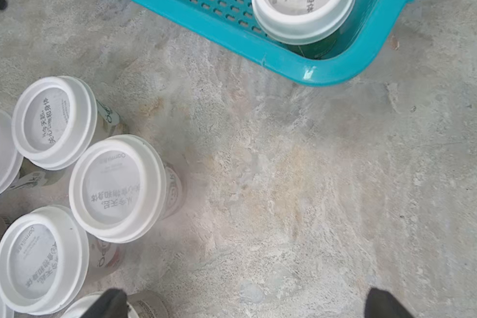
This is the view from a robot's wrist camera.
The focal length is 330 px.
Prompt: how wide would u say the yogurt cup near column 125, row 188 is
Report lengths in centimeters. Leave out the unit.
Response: 7.2

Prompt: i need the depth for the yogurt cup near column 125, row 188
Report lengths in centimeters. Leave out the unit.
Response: 23.6

